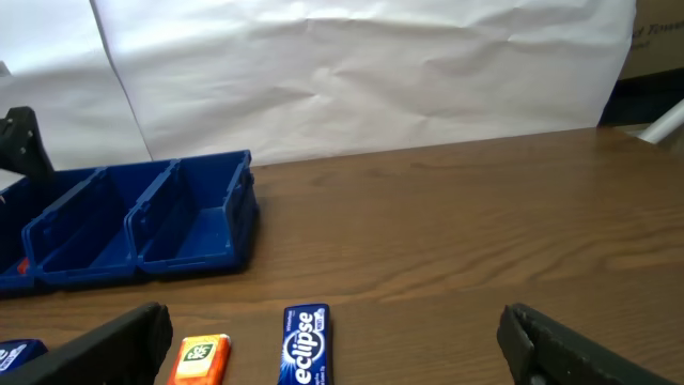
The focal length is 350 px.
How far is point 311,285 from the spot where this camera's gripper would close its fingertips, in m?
0.261

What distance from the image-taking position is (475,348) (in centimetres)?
27.4

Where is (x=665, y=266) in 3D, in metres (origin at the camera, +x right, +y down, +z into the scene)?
(0.308, 0.067, 0.330)

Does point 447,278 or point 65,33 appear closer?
point 447,278

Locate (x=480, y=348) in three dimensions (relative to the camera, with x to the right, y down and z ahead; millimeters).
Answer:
(110, 120, 274)

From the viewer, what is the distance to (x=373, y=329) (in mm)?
299

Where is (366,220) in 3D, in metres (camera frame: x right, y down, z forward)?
(0.033, 0.031, 0.443)

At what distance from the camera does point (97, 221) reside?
43.0 cm

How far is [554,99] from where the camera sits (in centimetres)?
60.2

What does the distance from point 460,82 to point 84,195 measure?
55.8 centimetres

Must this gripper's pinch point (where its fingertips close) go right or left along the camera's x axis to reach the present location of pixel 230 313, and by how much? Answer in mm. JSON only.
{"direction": "left", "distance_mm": 104}

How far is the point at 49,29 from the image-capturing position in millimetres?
494

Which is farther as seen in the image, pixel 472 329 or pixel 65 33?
pixel 65 33

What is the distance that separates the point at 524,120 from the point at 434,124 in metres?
0.163

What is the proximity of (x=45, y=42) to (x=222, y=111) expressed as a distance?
25.7 cm

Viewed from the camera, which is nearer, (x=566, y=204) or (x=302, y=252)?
(x=302, y=252)

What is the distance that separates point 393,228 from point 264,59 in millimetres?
323

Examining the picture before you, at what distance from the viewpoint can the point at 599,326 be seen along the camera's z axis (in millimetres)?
281

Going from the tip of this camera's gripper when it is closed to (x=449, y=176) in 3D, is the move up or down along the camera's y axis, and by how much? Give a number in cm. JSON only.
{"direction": "up", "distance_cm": 5.9}

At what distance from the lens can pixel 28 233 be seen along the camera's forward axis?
0.339 metres

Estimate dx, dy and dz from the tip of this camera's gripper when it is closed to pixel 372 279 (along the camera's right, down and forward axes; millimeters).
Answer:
(32, 54, 252)

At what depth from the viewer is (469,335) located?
0.935ft

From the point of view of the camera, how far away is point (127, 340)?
7.8cm

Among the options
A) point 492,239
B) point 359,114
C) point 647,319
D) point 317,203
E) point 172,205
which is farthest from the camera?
point 359,114

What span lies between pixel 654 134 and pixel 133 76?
97.9 centimetres

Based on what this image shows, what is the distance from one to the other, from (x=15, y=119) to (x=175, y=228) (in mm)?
180

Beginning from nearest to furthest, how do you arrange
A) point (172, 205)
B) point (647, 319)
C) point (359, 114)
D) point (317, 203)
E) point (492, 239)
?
point (647, 319) → point (492, 239) → point (172, 205) → point (317, 203) → point (359, 114)
